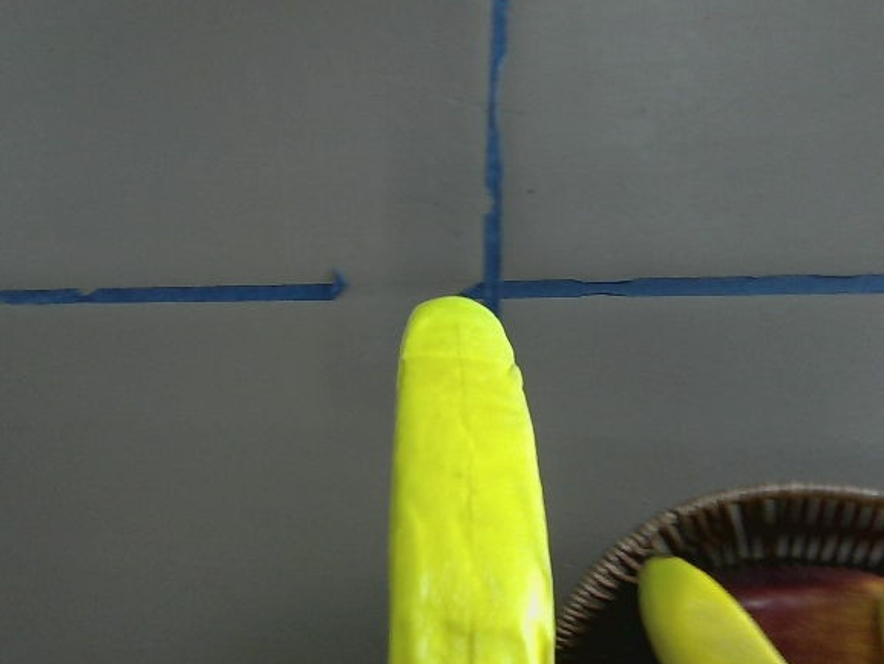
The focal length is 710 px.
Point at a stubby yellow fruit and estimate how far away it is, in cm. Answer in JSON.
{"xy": [471, 663], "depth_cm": 10.8}
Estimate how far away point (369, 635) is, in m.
0.375
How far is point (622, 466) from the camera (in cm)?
35.9
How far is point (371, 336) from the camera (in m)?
0.408
